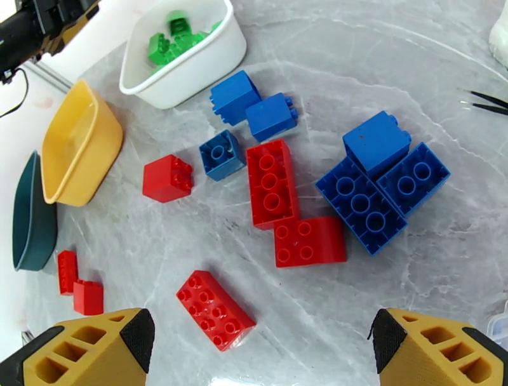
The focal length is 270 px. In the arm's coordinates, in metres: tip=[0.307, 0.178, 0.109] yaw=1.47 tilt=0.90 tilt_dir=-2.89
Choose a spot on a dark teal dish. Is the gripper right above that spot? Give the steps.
Dark teal dish: at (34, 218)
Going straight down, the gripper lands at: (320, 306)
Error right in the image ~ -0.431 m
Error up in the image ~ 0.087 m
Image right, in the arm's axes = (cos(yaw), sin(yaw)) = (cos(1.47), sin(1.47)) = (0.101, 0.995)
Image up, in the arm's axes = (-sin(yaw), cos(yaw)) = (-0.995, 0.101)
Move = error right * image right + error up * image up = -0.431 * (0.101, 0.995) + 0.087 * (-0.995, 0.101) = (-0.130, -0.420) m
Goal = tip + move = (0.307, 0.178) + (-0.130, -0.420) = (0.177, -0.242) m
Distance to move = sqrt((-0.130)**2 + (-0.420)**2) = 0.440 m
Lined up (within 0.02 m)? 0.440 >= 0.02, so no
